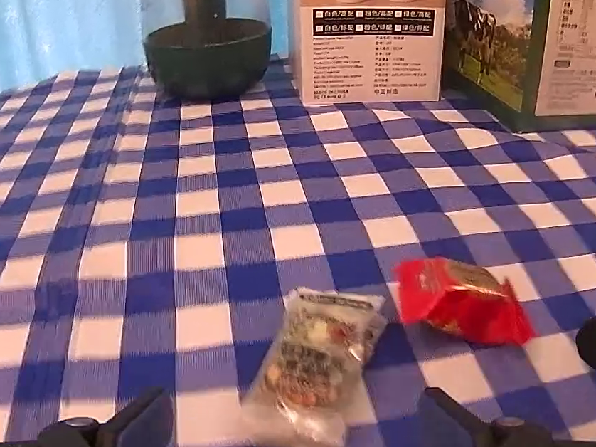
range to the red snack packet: 234 millimetres.
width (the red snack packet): 36 millimetres.
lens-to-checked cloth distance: 331 millimetres.
